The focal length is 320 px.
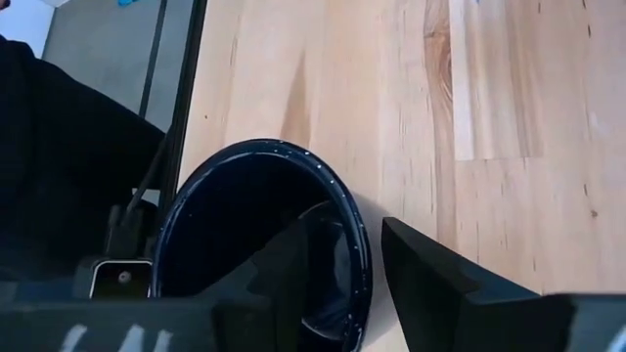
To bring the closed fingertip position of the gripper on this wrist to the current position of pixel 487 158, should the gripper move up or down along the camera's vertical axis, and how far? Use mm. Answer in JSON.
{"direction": "up", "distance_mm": 28}

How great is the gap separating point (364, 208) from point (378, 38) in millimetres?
116

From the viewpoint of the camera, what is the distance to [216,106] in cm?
27.6

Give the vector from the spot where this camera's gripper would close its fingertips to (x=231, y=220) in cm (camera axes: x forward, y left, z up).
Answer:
(4.1, 5.2, -0.2)

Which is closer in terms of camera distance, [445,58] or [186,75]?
[445,58]

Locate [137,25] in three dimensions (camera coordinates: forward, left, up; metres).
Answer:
(2.057, 1.195, 0.991)

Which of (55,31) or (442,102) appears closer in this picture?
(442,102)

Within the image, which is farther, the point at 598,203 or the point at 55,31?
the point at 55,31

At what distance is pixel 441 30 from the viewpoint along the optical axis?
193 millimetres

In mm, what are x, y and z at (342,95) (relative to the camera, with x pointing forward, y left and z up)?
(217, -16, 56)

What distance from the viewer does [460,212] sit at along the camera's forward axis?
16.6 centimetres

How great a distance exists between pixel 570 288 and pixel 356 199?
0.363ft

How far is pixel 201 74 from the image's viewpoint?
29.6cm

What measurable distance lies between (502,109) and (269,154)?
12.8cm

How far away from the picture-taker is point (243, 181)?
14.0 cm

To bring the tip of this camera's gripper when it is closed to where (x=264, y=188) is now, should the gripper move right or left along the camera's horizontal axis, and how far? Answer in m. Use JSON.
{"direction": "left", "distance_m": 0.036}

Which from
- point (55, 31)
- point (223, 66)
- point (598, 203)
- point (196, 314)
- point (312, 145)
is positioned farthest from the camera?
point (55, 31)

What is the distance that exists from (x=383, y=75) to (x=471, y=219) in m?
0.104

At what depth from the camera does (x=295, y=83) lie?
9.41 inches

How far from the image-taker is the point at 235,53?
28.0cm

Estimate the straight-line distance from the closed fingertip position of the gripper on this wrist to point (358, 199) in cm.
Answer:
8.7

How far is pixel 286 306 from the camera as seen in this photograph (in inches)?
2.57

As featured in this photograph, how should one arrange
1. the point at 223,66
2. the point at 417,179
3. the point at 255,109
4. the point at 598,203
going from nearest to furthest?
the point at 598,203, the point at 417,179, the point at 255,109, the point at 223,66

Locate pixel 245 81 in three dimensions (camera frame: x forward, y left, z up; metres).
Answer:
(0.266, 0.063, 0.080)

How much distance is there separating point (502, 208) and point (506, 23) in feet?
0.342

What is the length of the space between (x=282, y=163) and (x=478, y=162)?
10.7 cm

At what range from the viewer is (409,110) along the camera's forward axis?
19.2 centimetres
